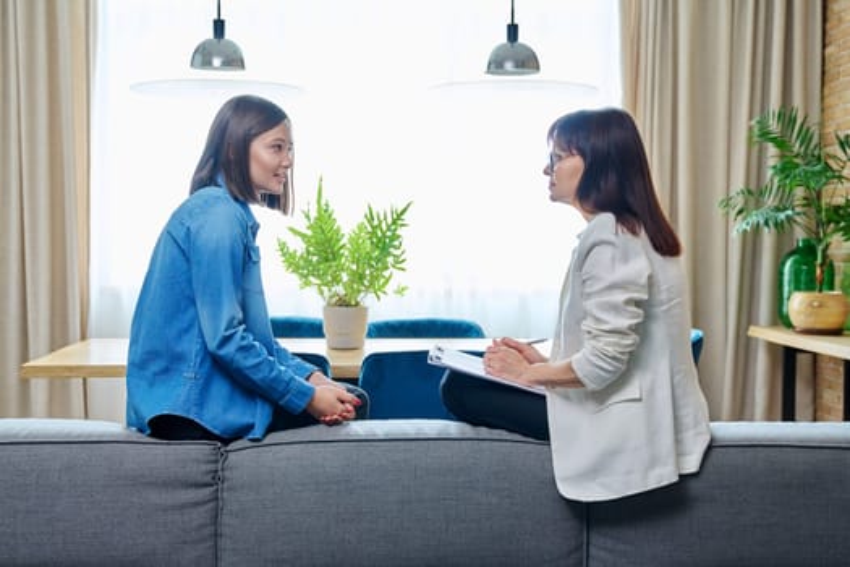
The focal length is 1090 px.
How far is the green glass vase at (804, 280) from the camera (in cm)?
448.4
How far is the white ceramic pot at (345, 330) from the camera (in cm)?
339.5
